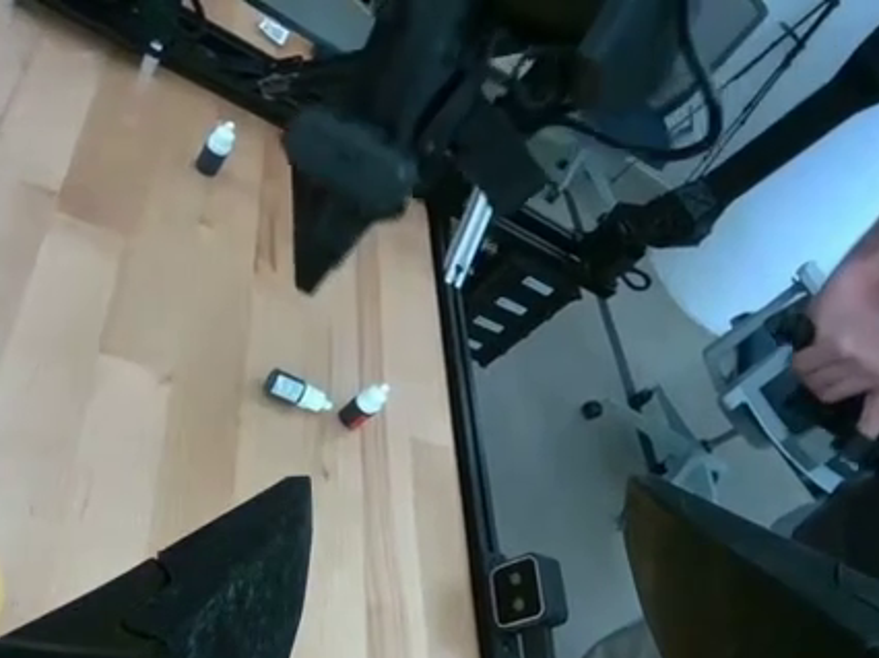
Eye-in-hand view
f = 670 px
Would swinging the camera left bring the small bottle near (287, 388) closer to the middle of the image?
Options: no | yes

yes

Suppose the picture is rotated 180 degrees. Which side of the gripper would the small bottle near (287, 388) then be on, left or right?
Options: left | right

right

